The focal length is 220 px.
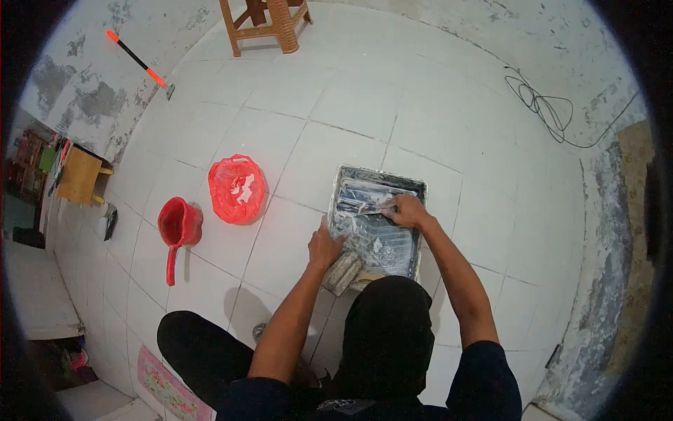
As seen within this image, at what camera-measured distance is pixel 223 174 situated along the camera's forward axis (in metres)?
0.668

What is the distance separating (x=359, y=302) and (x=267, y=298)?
443 millimetres

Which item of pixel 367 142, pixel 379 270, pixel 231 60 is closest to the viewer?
pixel 379 270

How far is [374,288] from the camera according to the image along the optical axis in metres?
0.288

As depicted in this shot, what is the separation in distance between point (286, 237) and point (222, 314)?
36.4cm

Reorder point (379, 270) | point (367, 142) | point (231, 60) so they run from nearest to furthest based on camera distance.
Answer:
1. point (379, 270)
2. point (367, 142)
3. point (231, 60)

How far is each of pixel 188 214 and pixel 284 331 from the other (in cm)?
48.7

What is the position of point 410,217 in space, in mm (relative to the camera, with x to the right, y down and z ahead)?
(195, 15, 513)

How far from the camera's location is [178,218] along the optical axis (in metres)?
0.543

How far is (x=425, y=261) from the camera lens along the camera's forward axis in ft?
2.047

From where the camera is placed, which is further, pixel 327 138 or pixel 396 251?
pixel 327 138

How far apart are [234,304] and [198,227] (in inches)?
11.44

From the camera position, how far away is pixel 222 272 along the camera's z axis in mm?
643

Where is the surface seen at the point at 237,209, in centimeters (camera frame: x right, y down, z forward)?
(-28.0, -0.4, 59.5)

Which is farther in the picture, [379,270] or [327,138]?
[327,138]

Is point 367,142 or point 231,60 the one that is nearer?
point 367,142

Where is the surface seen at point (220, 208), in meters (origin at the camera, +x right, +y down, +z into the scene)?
(-0.338, -0.007, 0.596)

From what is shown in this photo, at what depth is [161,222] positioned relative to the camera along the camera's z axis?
54.5cm

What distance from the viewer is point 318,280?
0.470m

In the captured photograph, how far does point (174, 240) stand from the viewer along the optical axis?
1.766 feet

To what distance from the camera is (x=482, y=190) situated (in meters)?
0.663

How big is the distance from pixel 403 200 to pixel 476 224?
1.171 ft

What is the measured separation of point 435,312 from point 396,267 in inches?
9.00
